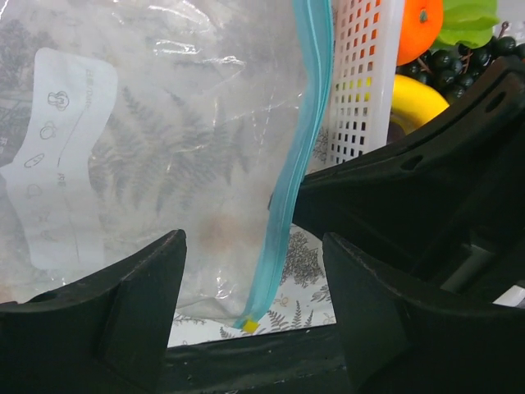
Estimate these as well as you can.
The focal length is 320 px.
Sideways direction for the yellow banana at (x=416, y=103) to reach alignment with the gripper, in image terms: left.
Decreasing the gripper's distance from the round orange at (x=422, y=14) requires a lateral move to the right.
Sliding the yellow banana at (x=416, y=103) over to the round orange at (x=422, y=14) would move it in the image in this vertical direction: up.
